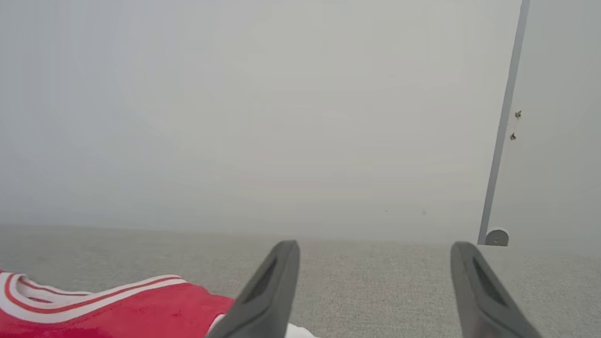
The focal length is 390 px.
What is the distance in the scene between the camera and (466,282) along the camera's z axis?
3.37 inches

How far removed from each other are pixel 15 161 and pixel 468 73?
73.0 cm

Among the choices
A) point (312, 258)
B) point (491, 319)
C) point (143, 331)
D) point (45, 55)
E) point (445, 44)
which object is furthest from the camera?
point (45, 55)

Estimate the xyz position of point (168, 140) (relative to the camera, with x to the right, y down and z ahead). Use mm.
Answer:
(-200, -43, 651)

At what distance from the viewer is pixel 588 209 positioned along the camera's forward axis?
61.8 cm

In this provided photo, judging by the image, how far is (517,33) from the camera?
50.9cm

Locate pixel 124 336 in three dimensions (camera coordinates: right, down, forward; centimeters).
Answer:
(-12.1, 11.7, 29.0)

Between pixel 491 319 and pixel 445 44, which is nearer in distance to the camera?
pixel 491 319

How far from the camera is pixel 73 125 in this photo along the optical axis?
67.0cm

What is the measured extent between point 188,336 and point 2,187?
2.037 feet

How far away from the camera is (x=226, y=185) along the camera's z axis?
0.67 m

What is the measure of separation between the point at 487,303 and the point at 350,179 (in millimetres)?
550

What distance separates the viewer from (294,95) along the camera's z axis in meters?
0.59

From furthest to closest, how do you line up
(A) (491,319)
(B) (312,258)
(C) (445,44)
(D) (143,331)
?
(C) (445,44) > (B) (312,258) > (D) (143,331) > (A) (491,319)

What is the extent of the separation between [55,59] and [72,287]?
0.39 metres

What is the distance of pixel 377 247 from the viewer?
0.44m

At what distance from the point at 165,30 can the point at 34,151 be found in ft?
1.01

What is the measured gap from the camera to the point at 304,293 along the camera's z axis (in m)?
0.36

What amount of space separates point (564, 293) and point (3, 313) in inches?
19.17

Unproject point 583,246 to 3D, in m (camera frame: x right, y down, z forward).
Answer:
(0.523, 0.143, 0.643)

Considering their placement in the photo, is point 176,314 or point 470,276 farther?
point 176,314

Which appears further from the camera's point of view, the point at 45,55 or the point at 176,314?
the point at 45,55

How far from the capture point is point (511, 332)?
7.0 centimetres
